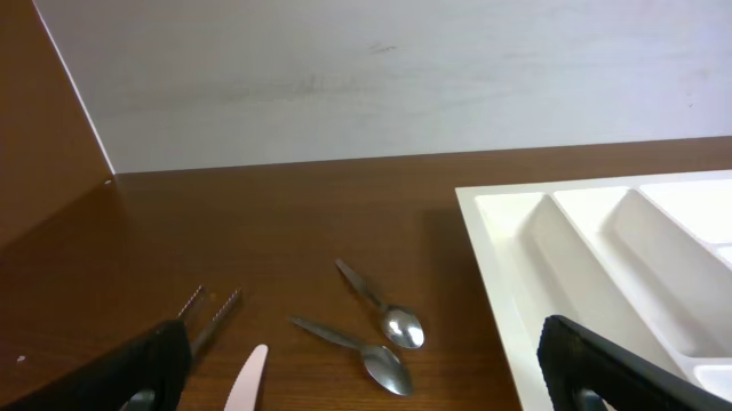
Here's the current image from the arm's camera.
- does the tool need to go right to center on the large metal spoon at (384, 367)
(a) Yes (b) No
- (a) Yes
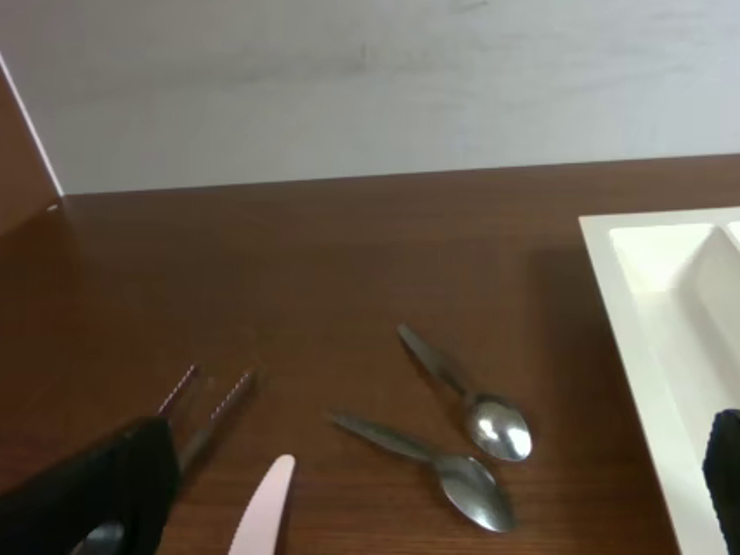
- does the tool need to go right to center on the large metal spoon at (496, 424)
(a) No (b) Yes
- (b) Yes
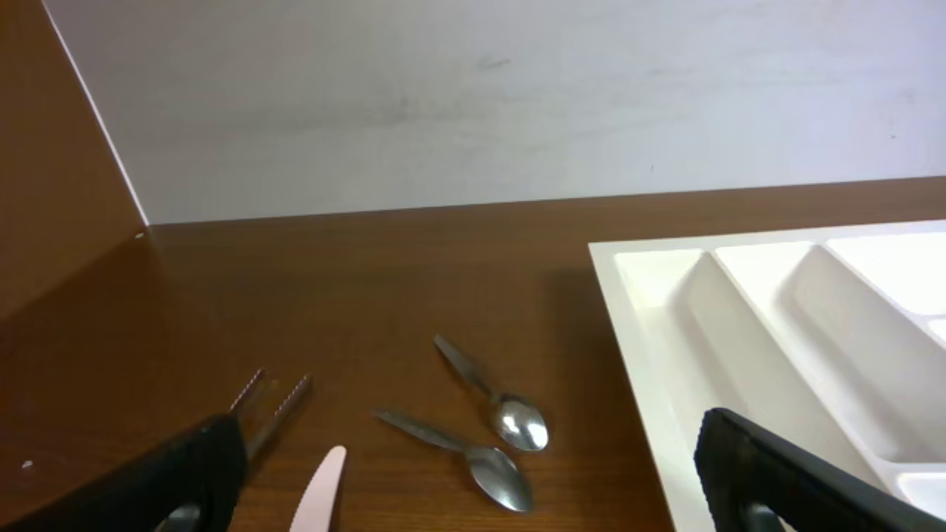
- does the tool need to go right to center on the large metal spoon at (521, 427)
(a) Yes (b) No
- (a) Yes
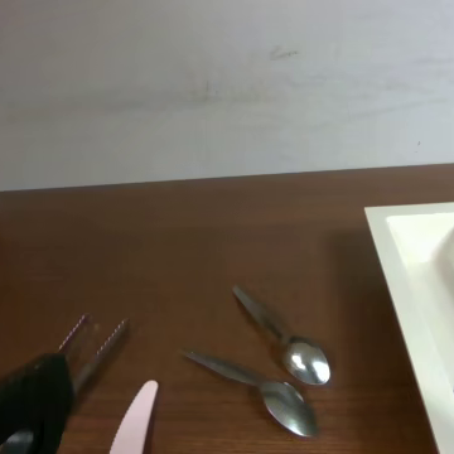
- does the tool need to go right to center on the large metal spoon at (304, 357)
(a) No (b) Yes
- (b) Yes
